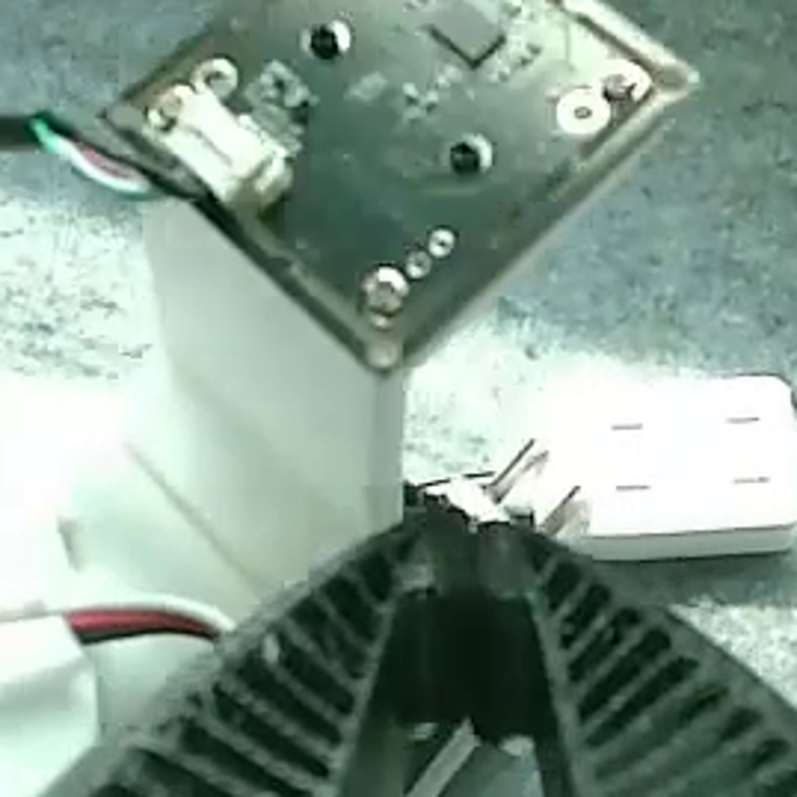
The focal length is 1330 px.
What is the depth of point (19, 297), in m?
0.277
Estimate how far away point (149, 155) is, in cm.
11.2
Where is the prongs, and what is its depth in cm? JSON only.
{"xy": [499, 481], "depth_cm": 25.6}
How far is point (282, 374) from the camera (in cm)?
12.4
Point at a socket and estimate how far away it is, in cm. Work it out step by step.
Location: (688, 469)
Edges: (642, 383), (642, 558)
Size in pixels = 558 − 383 = 175 px
True size ≈ 3.3 cm
Distance = focal length × true size / size in pixels = 1330 × 3.3 / 175 = 25.1 cm
